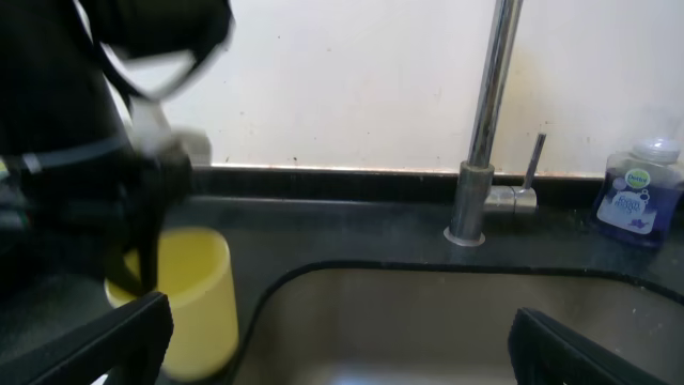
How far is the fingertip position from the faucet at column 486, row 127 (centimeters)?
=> 32.0 cm
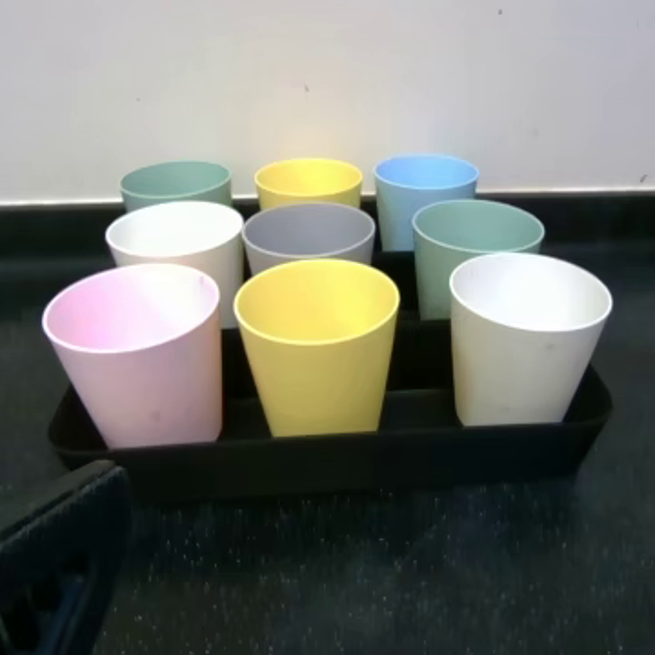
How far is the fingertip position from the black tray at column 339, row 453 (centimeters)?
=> 17.1 cm
